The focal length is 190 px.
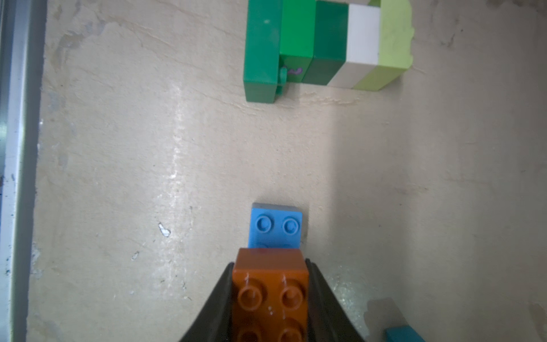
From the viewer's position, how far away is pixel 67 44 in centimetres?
12.6

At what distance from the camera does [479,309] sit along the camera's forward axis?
0.148 m

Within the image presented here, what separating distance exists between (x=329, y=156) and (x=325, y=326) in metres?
0.098

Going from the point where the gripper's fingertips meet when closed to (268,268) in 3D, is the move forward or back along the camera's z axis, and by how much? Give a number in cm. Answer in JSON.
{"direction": "back", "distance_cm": 1.7}

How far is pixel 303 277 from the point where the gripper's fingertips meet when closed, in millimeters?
24

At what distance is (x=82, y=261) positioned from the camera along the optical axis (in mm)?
125

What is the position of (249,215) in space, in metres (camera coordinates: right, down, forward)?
(-0.014, 0.030, 0.134)

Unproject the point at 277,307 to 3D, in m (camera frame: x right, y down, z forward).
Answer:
(0.003, 0.051, 0.076)

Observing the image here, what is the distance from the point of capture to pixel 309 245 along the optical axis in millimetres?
137

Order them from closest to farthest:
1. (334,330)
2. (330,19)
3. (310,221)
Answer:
(334,330) → (330,19) → (310,221)

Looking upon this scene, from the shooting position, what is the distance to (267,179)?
135 millimetres

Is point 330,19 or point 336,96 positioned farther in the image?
point 336,96

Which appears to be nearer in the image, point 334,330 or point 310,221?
point 334,330

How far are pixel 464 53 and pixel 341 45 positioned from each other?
0.121m

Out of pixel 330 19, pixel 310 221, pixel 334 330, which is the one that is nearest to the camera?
pixel 334 330

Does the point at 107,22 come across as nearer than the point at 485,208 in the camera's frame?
Yes

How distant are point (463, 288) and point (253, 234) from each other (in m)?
0.169

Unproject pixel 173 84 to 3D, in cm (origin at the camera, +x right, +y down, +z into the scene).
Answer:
(-6.6, -5.4, 13.1)

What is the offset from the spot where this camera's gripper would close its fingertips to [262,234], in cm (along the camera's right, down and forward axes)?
(-0.5, -1.5, 1.7)

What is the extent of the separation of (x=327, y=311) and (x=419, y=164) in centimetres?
13.2

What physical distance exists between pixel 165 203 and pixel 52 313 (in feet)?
0.311

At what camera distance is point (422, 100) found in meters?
0.147

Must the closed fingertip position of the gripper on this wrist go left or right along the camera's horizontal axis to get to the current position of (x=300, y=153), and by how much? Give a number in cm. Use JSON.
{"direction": "right", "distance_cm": 2.1}

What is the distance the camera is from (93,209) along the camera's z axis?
126 mm

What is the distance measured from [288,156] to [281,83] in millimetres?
46

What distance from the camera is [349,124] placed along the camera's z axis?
14.1cm

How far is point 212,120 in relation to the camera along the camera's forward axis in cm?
13.3
